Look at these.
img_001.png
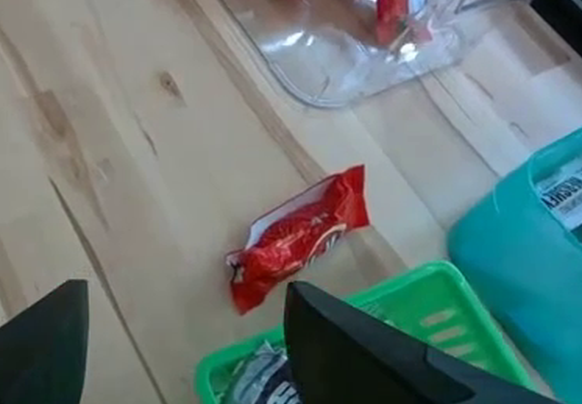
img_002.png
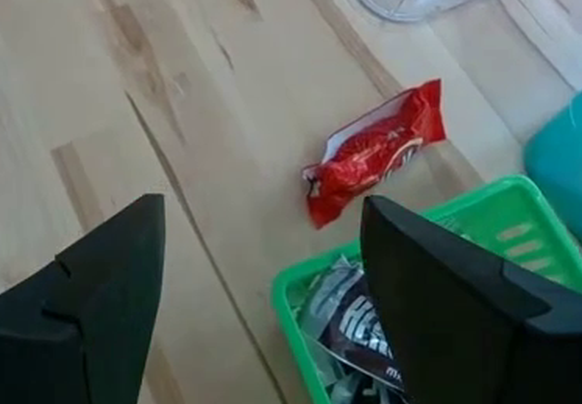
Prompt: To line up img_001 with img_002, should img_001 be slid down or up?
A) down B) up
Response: B

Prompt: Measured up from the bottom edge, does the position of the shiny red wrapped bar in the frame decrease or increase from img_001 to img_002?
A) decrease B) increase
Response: B

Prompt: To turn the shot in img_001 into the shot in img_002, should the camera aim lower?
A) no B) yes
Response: B

